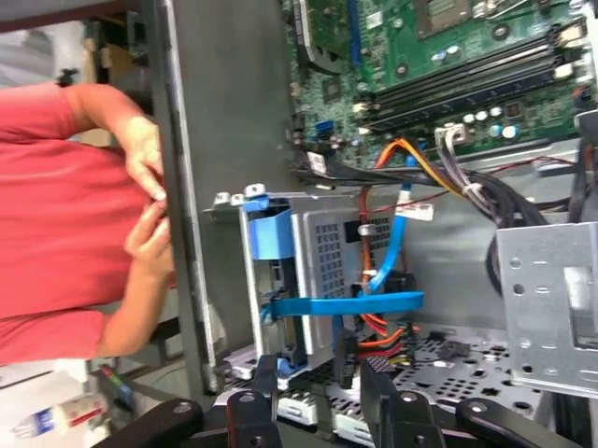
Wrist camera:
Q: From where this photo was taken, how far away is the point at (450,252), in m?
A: Depth: 0.314 metres.
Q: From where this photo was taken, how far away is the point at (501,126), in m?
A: Depth: 0.261 metres.
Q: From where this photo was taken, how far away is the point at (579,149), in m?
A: Depth: 0.188 metres.
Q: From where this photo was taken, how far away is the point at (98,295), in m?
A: Depth: 0.728 metres.
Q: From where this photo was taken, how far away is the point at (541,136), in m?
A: Depth: 0.251 metres.
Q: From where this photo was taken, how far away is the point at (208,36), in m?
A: Depth: 0.298 metres.
